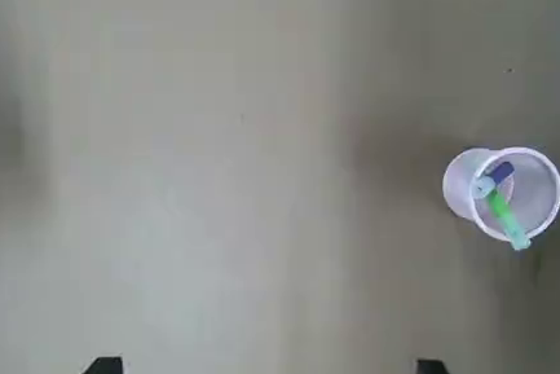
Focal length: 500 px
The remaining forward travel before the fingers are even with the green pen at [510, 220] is 32.4 cm.
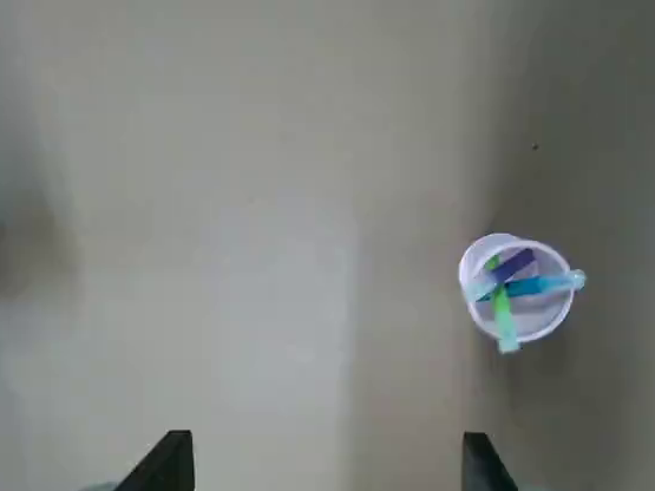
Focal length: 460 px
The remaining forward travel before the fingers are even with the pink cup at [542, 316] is 26.6 cm.
